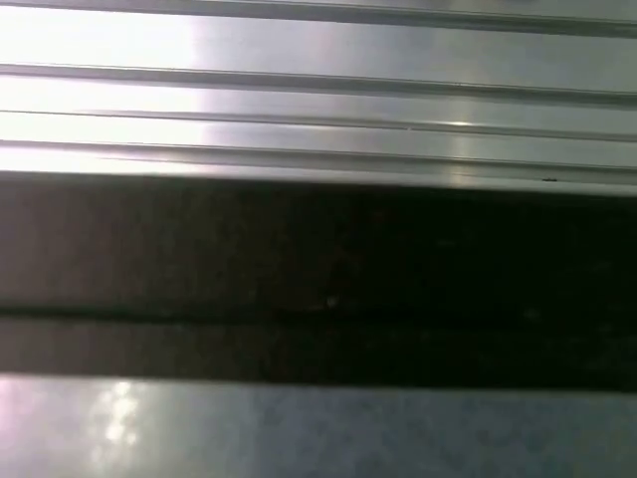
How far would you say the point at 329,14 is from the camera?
204 millimetres

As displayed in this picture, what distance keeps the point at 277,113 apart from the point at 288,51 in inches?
1.30

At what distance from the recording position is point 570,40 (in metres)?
0.20

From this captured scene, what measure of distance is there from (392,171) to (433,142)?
1.02 inches

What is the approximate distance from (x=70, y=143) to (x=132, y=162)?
34 mm

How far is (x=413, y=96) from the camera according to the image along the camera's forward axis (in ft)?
0.66

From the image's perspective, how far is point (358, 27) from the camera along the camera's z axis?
0.668ft

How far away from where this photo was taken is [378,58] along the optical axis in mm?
203

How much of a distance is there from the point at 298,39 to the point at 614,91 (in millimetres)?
166

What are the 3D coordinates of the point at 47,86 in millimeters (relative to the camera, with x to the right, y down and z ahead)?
(-137, -80, 199)

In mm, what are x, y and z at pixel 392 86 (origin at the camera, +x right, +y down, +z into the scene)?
(39, -81, 202)

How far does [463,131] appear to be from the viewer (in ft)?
0.66

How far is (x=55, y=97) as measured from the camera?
199mm

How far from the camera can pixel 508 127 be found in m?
0.20

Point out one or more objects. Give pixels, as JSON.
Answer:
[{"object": "dark band", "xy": [318, 278]}]
